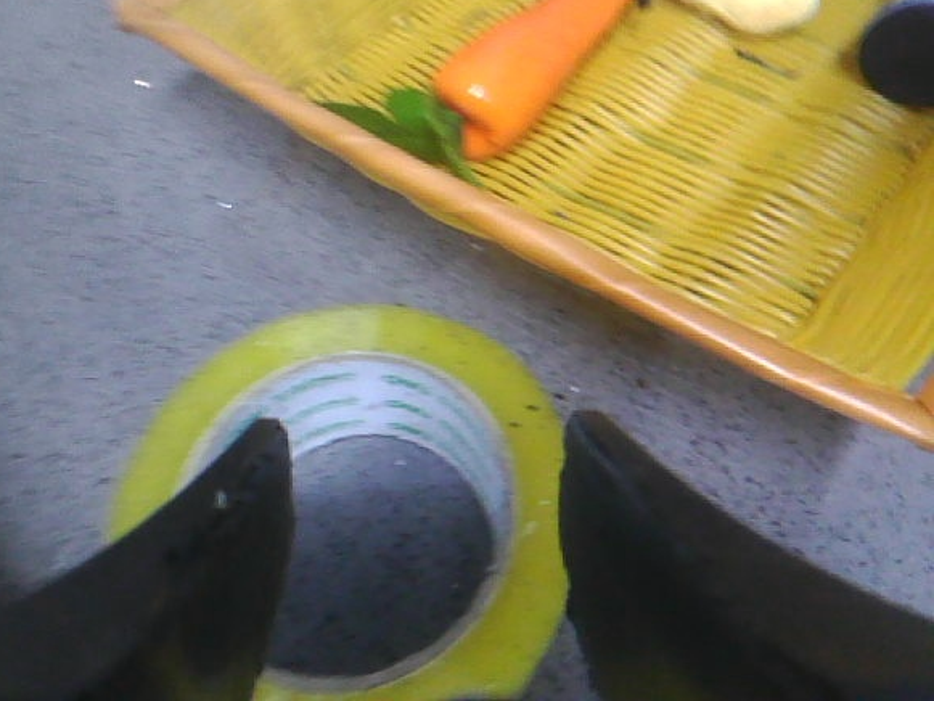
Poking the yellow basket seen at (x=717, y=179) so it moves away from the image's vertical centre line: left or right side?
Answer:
left
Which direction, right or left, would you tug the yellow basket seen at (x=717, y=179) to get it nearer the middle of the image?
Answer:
left
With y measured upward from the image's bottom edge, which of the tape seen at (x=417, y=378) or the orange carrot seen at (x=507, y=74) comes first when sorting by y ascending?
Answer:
the tape
